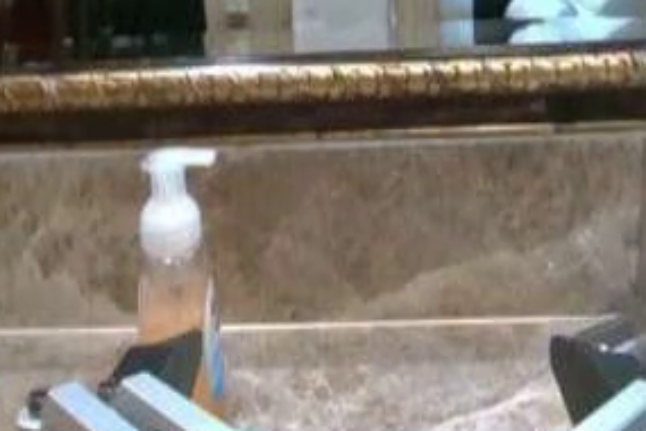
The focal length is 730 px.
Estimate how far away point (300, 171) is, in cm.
57.2
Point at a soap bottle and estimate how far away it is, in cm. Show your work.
Position in the image: (177, 289)
Edge pixels: (138, 284), (211, 280)
Size in the image = √((211 − 138)² + (284 − 280)²) = 73 px
Physical size ≈ 4.7 cm
Depth = focal length × physical size ÷ size in the image = 730 × 4.7 ÷ 73 = 47.0 cm
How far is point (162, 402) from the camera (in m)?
0.145
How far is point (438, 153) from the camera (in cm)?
56.5
